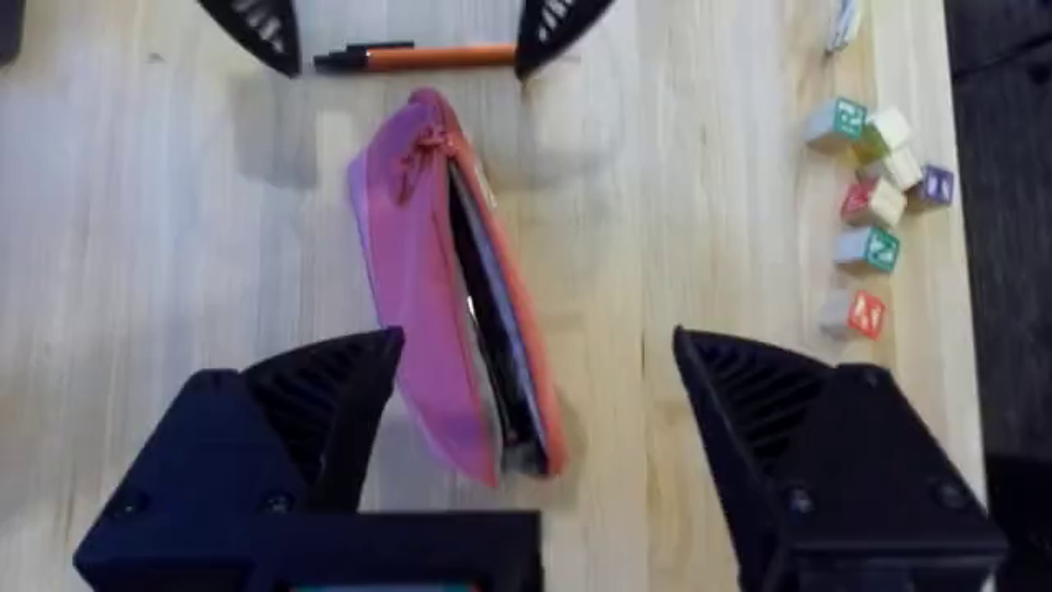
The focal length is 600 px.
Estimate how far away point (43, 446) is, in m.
0.316
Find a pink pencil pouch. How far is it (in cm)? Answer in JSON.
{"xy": [451, 295], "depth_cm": 30.3}
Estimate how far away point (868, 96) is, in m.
0.517
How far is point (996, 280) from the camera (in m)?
1.807
